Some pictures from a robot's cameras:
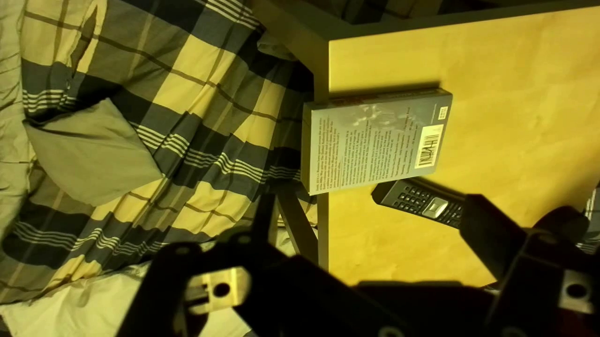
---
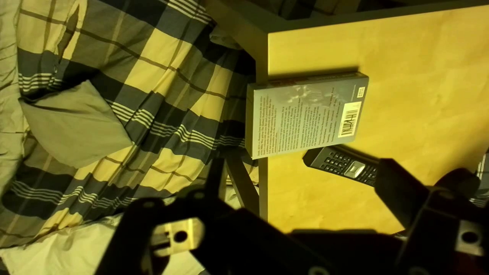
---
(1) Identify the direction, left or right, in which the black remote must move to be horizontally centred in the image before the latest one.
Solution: Left
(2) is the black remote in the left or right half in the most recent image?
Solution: Right
